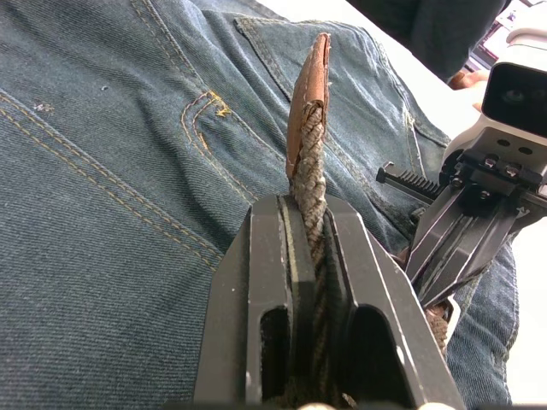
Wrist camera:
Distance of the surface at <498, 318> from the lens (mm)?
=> 206 millimeters.
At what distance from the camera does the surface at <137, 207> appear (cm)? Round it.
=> 13 centimeters.
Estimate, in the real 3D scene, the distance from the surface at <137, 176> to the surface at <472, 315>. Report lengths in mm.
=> 196 millimeters.
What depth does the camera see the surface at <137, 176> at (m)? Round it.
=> 0.14 meters.
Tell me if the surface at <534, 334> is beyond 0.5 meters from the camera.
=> No.
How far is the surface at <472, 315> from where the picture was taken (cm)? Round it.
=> 19 centimeters.
